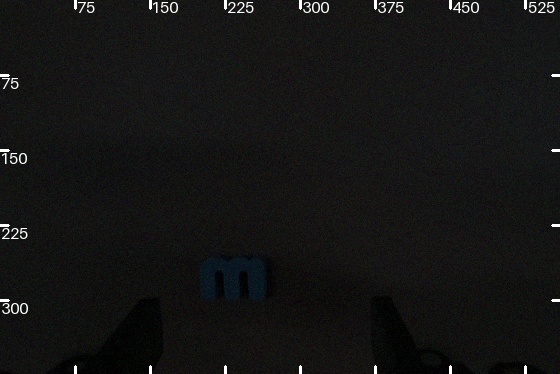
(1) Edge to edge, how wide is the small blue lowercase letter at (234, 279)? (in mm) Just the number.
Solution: 24
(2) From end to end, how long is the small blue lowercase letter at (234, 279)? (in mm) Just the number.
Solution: 39
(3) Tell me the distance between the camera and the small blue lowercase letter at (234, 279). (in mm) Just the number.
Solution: 223
